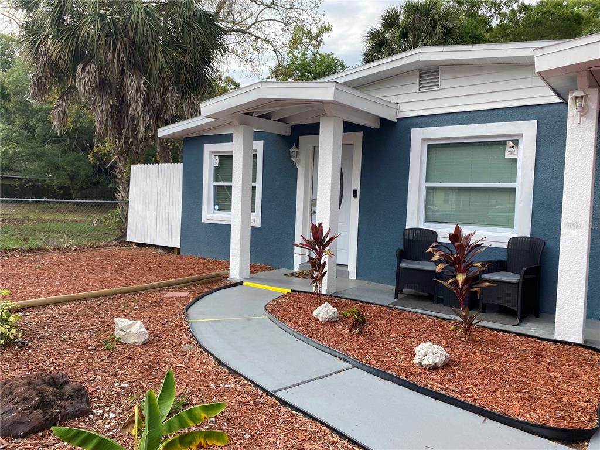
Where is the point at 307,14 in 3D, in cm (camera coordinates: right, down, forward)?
(29, -839, 1712)

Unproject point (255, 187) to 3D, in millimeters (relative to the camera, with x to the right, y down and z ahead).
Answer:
(-876, -727, 8375)

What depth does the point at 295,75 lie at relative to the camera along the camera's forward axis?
18422 mm

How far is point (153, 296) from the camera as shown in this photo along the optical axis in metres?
5.87

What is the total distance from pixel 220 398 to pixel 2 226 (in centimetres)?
1007

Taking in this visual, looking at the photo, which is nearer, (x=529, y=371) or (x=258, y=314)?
(x=529, y=371)

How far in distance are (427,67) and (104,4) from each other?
7.68 metres

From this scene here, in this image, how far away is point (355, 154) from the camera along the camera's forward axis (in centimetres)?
695

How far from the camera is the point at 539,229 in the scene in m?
5.36

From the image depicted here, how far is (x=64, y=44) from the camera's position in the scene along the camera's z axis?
940cm

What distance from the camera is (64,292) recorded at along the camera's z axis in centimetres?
567

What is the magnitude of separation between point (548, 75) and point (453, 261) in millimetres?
1920

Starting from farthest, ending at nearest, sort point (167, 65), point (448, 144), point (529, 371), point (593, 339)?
point (167, 65), point (448, 144), point (593, 339), point (529, 371)

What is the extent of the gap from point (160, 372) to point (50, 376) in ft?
2.70

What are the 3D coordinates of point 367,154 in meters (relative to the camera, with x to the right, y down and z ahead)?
(1.07, -1.12, 6.84)

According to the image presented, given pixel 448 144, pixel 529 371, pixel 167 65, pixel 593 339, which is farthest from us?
pixel 167 65

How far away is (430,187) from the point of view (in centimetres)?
632

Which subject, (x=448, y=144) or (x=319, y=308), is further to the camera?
(x=448, y=144)

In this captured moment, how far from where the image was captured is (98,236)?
10.7m

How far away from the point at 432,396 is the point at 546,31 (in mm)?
17398

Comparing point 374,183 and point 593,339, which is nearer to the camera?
point 593,339

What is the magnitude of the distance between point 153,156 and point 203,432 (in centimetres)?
2088

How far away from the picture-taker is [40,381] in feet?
9.05
